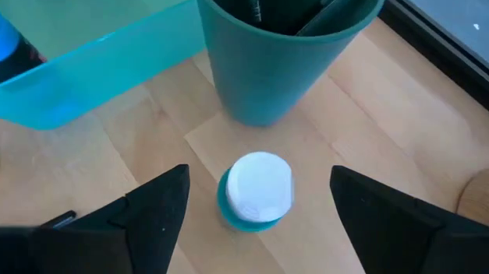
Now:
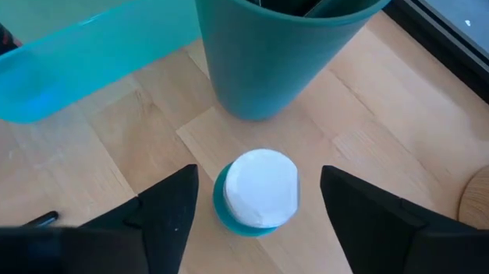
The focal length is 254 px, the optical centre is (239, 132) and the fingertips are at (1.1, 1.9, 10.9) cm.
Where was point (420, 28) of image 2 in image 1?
[417, 35]
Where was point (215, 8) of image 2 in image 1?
[220, 29]
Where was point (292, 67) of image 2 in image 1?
[289, 78]
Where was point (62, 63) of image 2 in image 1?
[81, 75]
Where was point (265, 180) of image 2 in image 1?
[262, 178]
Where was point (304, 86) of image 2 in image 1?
[301, 95]
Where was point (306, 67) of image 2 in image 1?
[301, 77]
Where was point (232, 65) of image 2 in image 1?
[236, 77]
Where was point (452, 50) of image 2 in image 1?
[450, 58]
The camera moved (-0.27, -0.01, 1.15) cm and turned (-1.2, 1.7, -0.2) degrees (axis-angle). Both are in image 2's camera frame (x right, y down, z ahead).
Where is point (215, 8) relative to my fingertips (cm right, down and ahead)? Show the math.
In image 1: (220, 29)
Lens distortion: small
With the camera's turn undone = (220, 29) rotated by (1.2, -1.7, 0.2) degrees = (213, 22)
Parallax in y = 22 - 8 = 14 px
Pixels from centre = 22 - 132 = -110 px
Depth = (focal length · move down - pixels from centre · move ahead) / parallax = (254 · (-0.01) - (-110) · 1.15) / 14 = (-2.54 - (-126.5)) / 14 = 123.96 / 14 = 8.9 cm
Right of the camera = (x - centre x) · depth / focal length = (215 - 239) · 8.9 / 254 = -0.8 cm
Down from the camera = (y - centre y) · depth / focal length = (8 - 132) · 8.9 / 254 = -4.3 cm
From the fingertips = (right, down, depth) - fingertips = (-0.8, -4.3, 8.9) - (1.1, 1.9, 10.9) = (-1.9, -6.2, -2.0) cm
Between the fingers? no
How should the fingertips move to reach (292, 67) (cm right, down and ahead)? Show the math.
In image 1: (289, 78)
Lens distortion: small
With the camera's turn undone = (289, 78) rotated by (1.2, -1.7, 0.2) degrees = (282, 73)
Parallax in x = 282 - 292 = -10 px
Pixels from centre = 282 - 239 = 43 px
Depth = (focal length · move right - pixels from centre · move ahead) / parallax = (254 · (-0.27) - 43 · 1.15) / (-10) = (-68.58 - 49.45) / (-10) = -118.03 / (-10) = 11.8 cm
Right of the camera = (x - centre x) · depth / focal length = (292 - 239) · 11.8 / 254 = 2.5 cm
Down from the camera = (y - centre y) · depth / focal length = (67 - 132) · 11.8 / 254 = -3.0 cm
From the fingertips = (right, down, depth) - fingertips = (2.5, -3.0, 11.8) - (1.1, 1.9, 10.9) = (1.4, -4.9, 0.9) cm
Between the fingers? no
